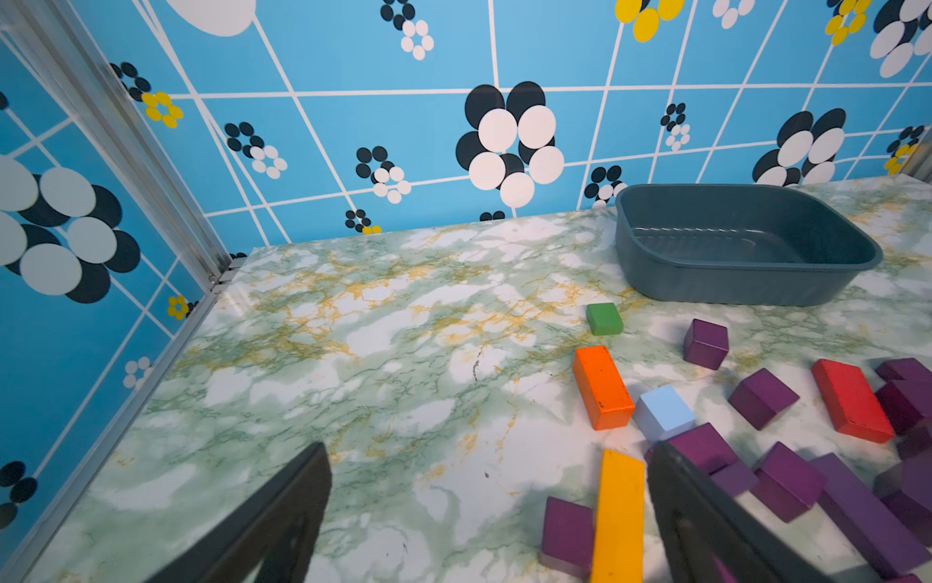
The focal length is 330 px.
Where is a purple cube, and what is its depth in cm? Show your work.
Position in the image: (762, 397)
Edge pixels: (744, 416), (779, 380)
Apparent span = √((779 − 744)² + (416 − 380)²) = 50 px
True span ≈ 4.0 cm
Depth = focal length × true span / apparent span = 330 × 4.0 / 50 = 26.4 cm
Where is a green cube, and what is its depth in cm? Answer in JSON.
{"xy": [607, 324], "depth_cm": 34.3}
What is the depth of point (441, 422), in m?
0.29
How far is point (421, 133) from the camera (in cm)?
44.6
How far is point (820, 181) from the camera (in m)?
0.59
